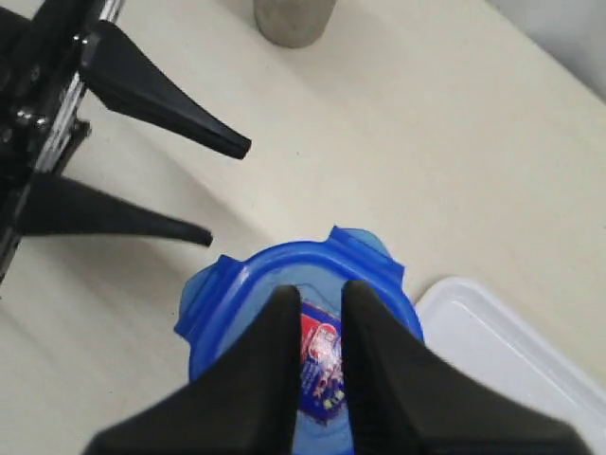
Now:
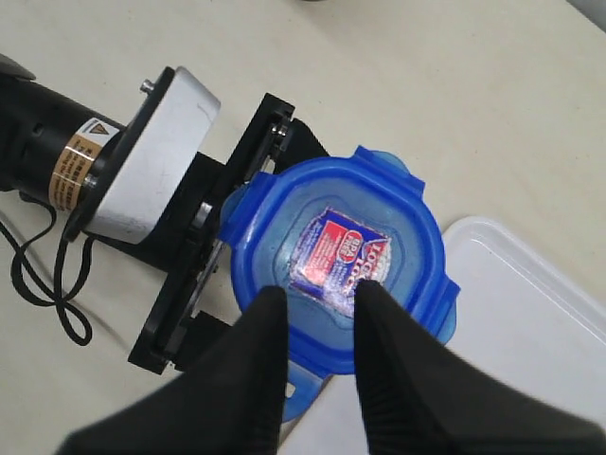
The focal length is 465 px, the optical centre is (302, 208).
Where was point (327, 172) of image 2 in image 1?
[299, 258]
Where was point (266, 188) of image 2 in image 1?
[231, 275]
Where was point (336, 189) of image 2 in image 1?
[309, 276]
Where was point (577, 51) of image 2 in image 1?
[557, 110]
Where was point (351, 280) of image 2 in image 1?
[324, 380]
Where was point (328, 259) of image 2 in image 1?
hidden
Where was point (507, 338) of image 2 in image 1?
hidden
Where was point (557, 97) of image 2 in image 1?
[537, 155]
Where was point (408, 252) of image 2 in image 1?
hidden
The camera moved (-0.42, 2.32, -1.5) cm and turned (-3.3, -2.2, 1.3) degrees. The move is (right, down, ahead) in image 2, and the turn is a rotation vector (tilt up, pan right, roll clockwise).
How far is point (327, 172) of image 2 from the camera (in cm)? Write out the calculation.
Match in image 1: (299, 258)
Lens distortion: small
Corrected for the turn = (299, 258) rotated by (3.3, 2.2, -1.3) degrees = (318, 231)
Parallax in y = 231 - 172 = 59 px
Pixels from centre = 231 - 208 = 23 px
Depth = (focal length * move down - pixels from centre * move ahead) / parallax = (465 * 2.32 - 23 * (-1.5)) / 59 = (1078.8 - (-34.5)) / 59 = 1113.3 / 59 = 18.9 cm
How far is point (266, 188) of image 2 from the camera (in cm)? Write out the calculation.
Match in image 1: (231, 275)
Lens distortion: small
Corrected for the turn = (231, 275) rotated by (3.3, 2.2, -1.3) degrees = (251, 249)
Parallax in y = 249 - 188 = 61 px
Pixels from centre = 249 - 208 = 41 px
Depth = (focal length * move down - pixels from centre * move ahead) / parallax = (465 * 2.32 - 41 * (-1.5)) / 61 = (1078.8 - (-61.5)) / 61 = 1140.3 / 61 = 18.7 cm
